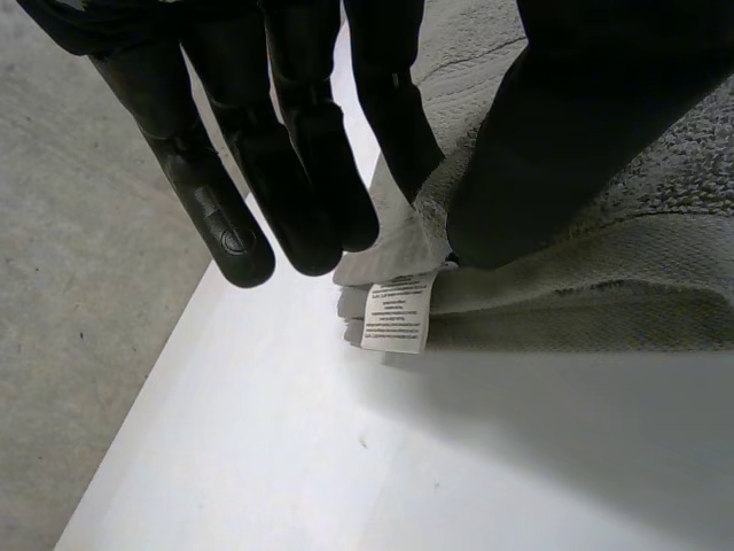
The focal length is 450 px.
1. how about the spot at pixel (52, 448), is it farther than 90 cm from the camera
A. Yes B. No
B.
2. distance camera the spot at pixel (116, 156)
A. 34.6 cm B. 182.2 cm C. 60.2 cm D. 104.7 cm
C.
3. Quick one: depth of the spot at pixel (116, 196)?
A. 60.4 cm B. 36.5 cm
A.
4. Say how far the spot at pixel (40, 386) is from the spot at pixel (165, 191).
A. 7.2 cm B. 30.0 cm C. 14.7 cm D. 60.9 cm
B.
5. How far do you reckon the spot at pixel (36, 424) is from the spot at pixel (52, 448)?
A. 7.1 cm B. 3.8 cm
B.
6. Work out how far the spot at pixel (116, 156) is from the spot at pixel (122, 235).
A. 10.6 cm B. 6.3 cm
A.
7. Camera distance of the spot at pixel (36, 424)?
A. 56.6 cm B. 29.4 cm C. 108.7 cm D. 15.3 cm
A.
8. Depth of the spot at pixel (40, 386) from the viewer?
A. 119.0 cm B. 56.6 cm C. 26.9 cm
B.
